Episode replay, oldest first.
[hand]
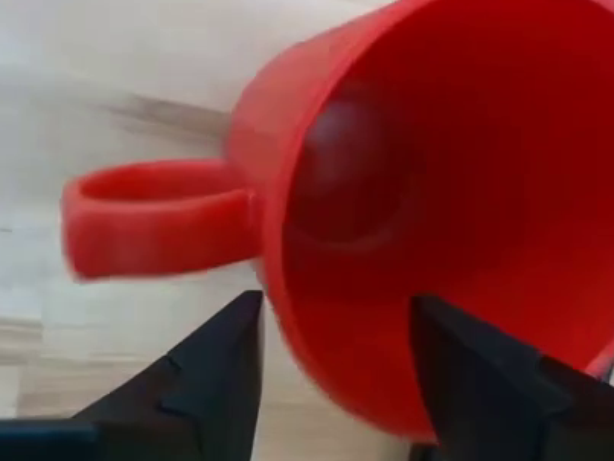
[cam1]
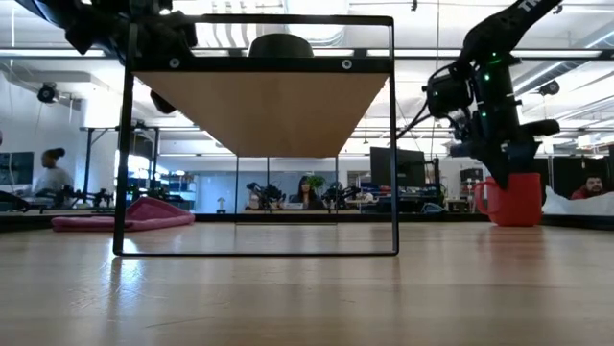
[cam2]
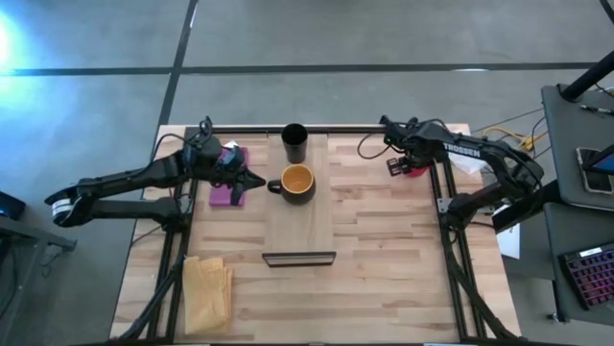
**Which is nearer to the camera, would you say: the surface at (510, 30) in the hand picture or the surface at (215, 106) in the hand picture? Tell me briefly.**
the surface at (510, 30) in the hand picture

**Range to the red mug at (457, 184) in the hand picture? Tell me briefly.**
Roughly 0.159 metres from the viewpoint.

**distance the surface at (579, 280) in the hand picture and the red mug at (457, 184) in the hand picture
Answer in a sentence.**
I'd say 0.050 metres.

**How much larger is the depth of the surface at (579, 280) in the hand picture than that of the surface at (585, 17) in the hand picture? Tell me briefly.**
Roughly 0.032 metres farther from the camera.

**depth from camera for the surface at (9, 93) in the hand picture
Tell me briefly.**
About 0.142 metres.

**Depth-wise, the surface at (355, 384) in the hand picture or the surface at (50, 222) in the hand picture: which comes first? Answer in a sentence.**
The closer one is the surface at (355, 384) in the hand picture.

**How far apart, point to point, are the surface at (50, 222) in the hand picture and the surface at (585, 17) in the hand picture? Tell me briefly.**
Looks like 0.149 metres.

